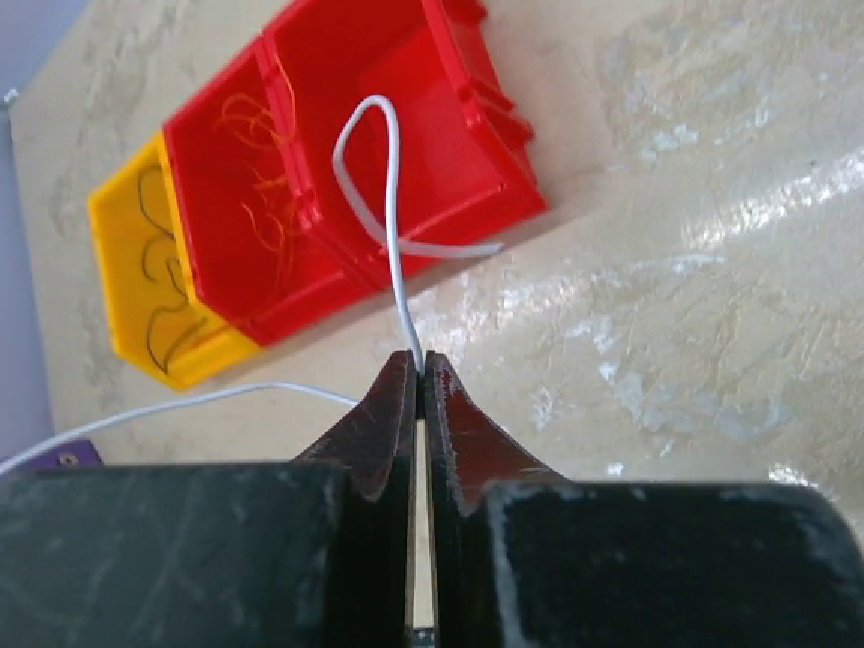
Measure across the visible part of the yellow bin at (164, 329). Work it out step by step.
True span ≈ 18.2 cm
Edge pixels: (109, 180), (202, 380)
Span in the image = √((202 − 109)² + (380 − 180)²) = 221 px
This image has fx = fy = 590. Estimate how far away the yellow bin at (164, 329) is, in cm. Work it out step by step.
Distance = focal length × true span ÷ span in the image = 590 × 18.2 ÷ 221 = 48.6 cm
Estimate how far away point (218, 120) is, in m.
0.436
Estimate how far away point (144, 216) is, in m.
0.508
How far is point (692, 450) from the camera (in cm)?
30.1
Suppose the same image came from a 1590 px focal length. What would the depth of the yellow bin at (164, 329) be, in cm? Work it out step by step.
Distance = focal length × true span ÷ span in the image = 1590 × 18.2 ÷ 221 = 130.9 cm
